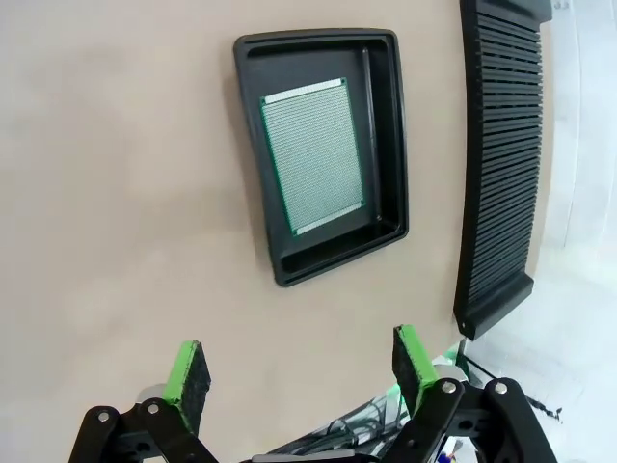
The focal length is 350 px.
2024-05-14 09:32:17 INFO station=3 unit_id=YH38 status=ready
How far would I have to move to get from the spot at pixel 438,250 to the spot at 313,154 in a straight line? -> I get 21.4 cm.
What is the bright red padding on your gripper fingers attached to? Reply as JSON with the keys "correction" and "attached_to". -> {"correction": "The padding is bright green, not red.", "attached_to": "the black gripper fingers"}
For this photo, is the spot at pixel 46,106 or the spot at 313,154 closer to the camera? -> The nearer one is the spot at pixel 46,106.
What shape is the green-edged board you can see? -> The board is rectangular.
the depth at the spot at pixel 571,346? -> 131.6 cm from the camera.
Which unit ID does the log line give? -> The unit ID in the log line is YH38.
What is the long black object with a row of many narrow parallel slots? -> A slotted black rack
